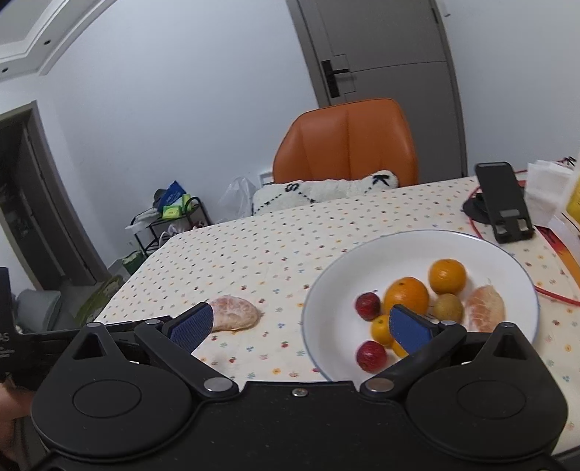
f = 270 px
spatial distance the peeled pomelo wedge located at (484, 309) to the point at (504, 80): 119.0 cm.
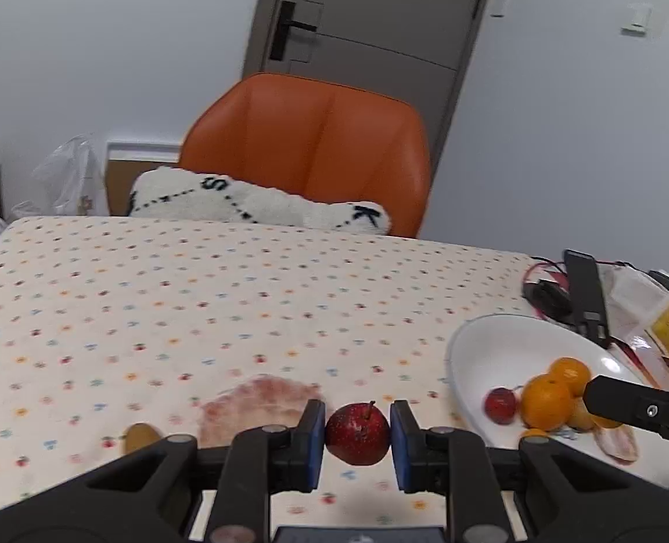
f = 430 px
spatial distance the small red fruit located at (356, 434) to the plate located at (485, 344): 23.0 cm.
